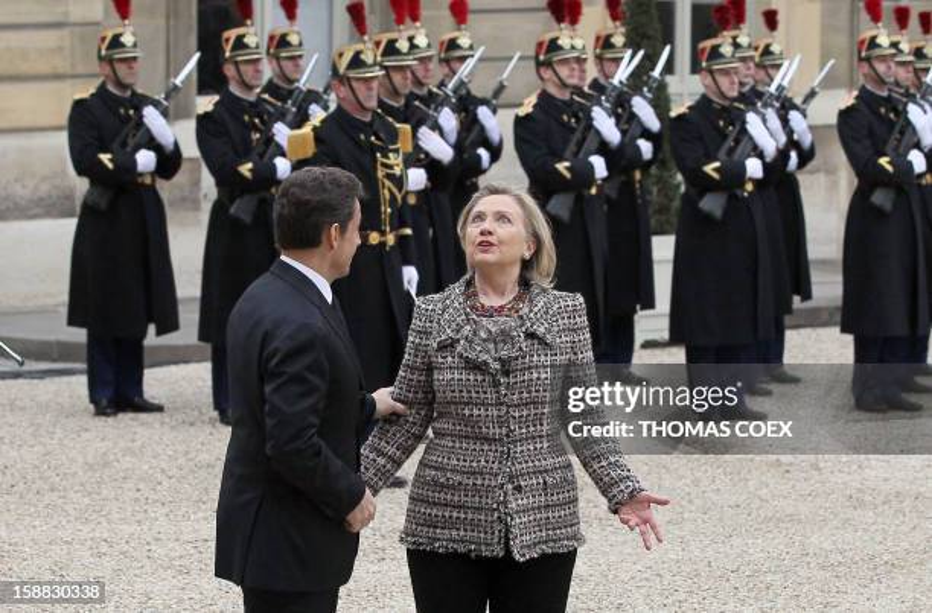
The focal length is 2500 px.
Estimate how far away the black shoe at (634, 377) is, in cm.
1168.8
